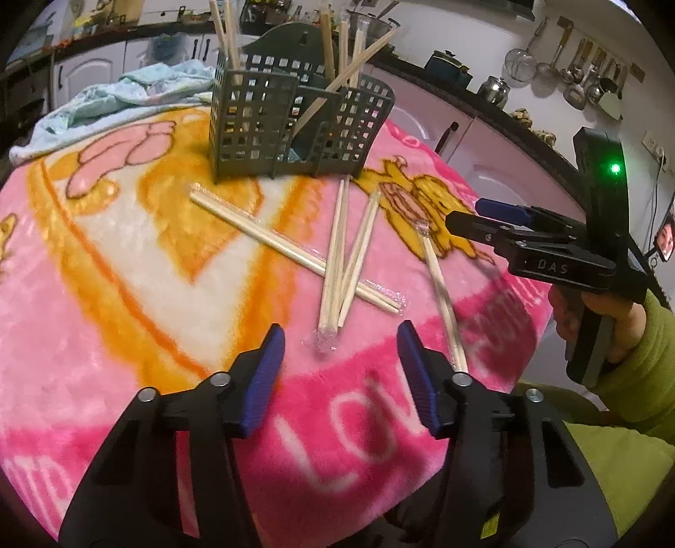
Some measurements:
Operator: How much distance lies between the pink cartoon blanket at pixel (127,274) and pixel (492,266), point to point?
Robot: roughly 36.2 centimeters
Operator: which of the dark grey lattice utensil holder at pixel (295,122) and pixel (357,329) does the camera see from farther away
Robot: the dark grey lattice utensil holder at pixel (295,122)
Operator: Which one is more distant from the lens: pixel (492,266) or pixel (190,263)?
Robot: pixel (492,266)
Operator: Looking at this photo, what's the depth of the pink cartoon blanket at pixel (127,274)?
Robot: roughly 12.8 centimeters
Operator: I'm checking: pixel (246,287) further than 6.8 centimeters from the camera? Yes or no?
Robot: yes
